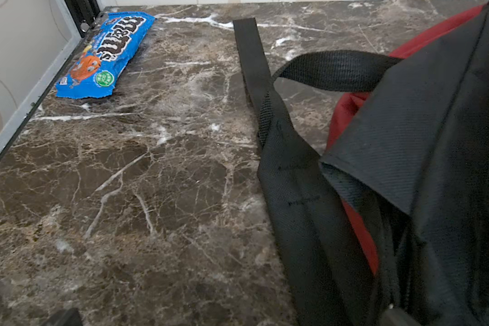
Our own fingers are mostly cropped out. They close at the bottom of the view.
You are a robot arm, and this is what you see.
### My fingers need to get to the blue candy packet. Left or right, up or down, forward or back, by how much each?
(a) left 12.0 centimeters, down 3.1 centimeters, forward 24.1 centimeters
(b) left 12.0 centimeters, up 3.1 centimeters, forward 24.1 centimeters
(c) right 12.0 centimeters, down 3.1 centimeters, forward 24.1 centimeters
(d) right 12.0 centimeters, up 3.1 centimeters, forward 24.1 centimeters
b

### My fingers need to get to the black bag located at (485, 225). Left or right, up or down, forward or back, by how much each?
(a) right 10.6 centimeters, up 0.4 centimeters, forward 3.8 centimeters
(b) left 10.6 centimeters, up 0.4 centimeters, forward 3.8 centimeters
a

